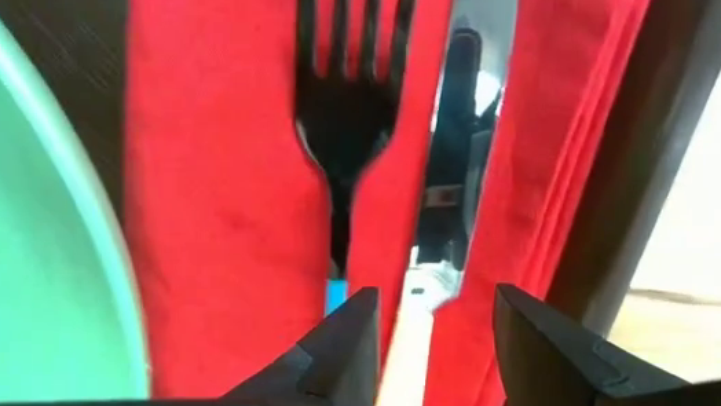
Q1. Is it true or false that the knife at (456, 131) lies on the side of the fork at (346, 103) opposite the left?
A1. true

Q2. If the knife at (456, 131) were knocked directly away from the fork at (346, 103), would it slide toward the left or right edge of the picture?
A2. right

